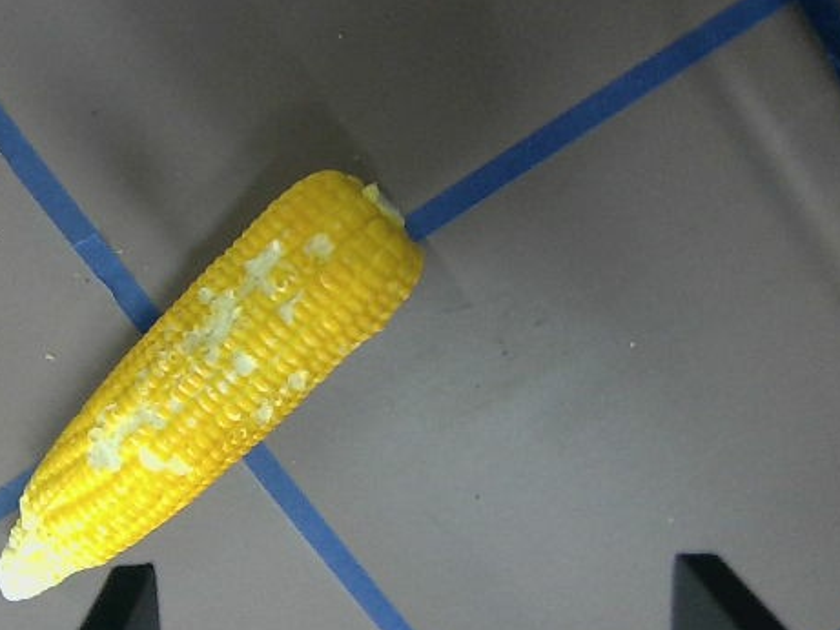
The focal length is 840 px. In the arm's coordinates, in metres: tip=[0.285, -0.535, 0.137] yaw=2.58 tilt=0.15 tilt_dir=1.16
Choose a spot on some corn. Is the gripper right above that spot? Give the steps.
Corn: at (325, 266)
Going straight down, the gripper lands at: (370, 341)
Gap right in the image ≈ -0.015 m
Gap up in the image ≈ 0.039 m
Image right, in the arm's axes = (cos(yaw), sin(yaw)) = (cos(2.58), sin(2.58)) = (-0.846, 0.533)
Image up, in the arm's axes = (-sin(yaw), cos(yaw)) = (-0.533, -0.846)
Move = gap right × image right + gap up × image up = -0.015 × (-0.846, 0.533) + 0.039 × (-0.533, -0.846) = (-0.008, -0.041) m
Goal = tip + move = (0.285, -0.535) + (-0.008, -0.041) = (0.277, -0.576) m
Length of the move = √((-0.008)² + (-0.041)²) = 0.042 m
Lined up (within 0.02 m)? 0.042 ≥ 0.02, so no
